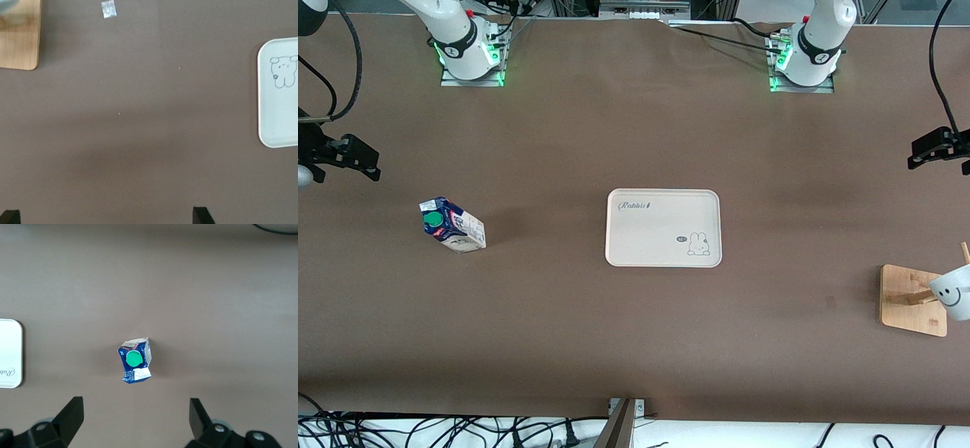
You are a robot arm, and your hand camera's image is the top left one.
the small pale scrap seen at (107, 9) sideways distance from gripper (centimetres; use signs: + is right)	-2.6
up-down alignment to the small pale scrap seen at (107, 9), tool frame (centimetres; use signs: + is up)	20.5
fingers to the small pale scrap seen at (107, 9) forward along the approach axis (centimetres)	39.6
